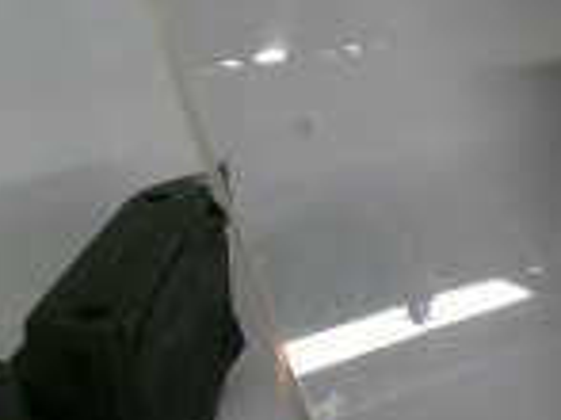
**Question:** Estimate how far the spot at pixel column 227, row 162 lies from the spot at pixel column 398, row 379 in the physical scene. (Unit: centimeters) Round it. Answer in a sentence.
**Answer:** The actual distance between the spot at pixel column 398, row 379 and the spot at pixel column 227, row 162 is close to 4 centimeters.

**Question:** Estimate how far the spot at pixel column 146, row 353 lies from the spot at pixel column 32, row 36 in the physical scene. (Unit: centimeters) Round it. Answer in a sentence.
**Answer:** The actual distance between the spot at pixel column 32, row 36 and the spot at pixel column 146, row 353 is close to 6 centimeters.

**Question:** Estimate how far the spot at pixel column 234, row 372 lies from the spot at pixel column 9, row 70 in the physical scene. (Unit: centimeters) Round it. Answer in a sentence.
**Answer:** The actual distance between the spot at pixel column 9, row 70 and the spot at pixel column 234, row 372 is close to 5 centimeters.

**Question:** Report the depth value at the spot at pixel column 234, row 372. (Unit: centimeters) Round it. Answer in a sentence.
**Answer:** The distance from the camera to the spot at pixel column 234, row 372 is 11 centimeters.

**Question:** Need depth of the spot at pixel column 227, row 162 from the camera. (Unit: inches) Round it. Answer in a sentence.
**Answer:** In this image, the depth of the spot at pixel column 227, row 162 is roughly 5 inches.

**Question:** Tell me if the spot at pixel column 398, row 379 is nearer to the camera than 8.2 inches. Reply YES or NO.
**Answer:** YES

